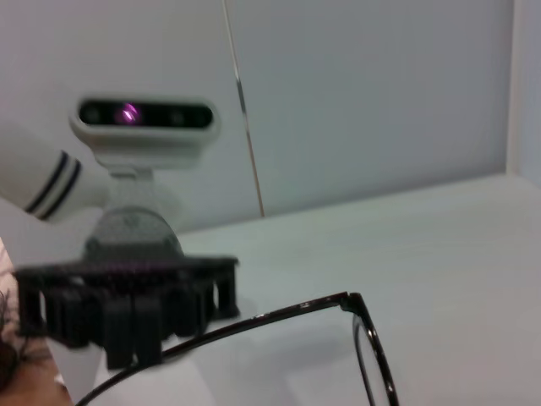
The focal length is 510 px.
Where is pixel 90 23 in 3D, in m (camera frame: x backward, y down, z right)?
(-0.670, -0.235, -0.241)

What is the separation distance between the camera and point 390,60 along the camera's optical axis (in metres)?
0.772

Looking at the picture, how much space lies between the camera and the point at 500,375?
43.1cm

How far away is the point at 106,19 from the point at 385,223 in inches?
18.64

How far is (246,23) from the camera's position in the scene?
2.323ft

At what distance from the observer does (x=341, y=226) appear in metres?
0.753

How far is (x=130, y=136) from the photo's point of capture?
11.34 inches

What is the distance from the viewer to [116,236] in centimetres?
27.9

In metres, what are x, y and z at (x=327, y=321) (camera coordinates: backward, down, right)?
(-0.523, 0.120, 0.052)

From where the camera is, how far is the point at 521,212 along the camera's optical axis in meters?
0.681

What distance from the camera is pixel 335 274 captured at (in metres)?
0.638

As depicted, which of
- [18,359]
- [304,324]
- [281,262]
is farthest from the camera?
[18,359]

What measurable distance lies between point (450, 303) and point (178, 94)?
0.455 meters

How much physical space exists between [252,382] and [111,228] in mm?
234

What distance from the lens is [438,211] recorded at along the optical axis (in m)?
0.749

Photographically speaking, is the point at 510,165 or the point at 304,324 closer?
the point at 304,324

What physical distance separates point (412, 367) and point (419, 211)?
35.8cm

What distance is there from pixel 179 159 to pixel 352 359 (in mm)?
261

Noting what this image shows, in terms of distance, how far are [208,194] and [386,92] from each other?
1.045ft

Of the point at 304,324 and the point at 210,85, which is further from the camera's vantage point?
the point at 210,85

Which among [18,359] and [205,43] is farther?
[18,359]

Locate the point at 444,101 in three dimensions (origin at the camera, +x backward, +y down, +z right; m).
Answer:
(-0.816, -0.162, 0.266)

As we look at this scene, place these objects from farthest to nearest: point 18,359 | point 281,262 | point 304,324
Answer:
point 18,359
point 281,262
point 304,324
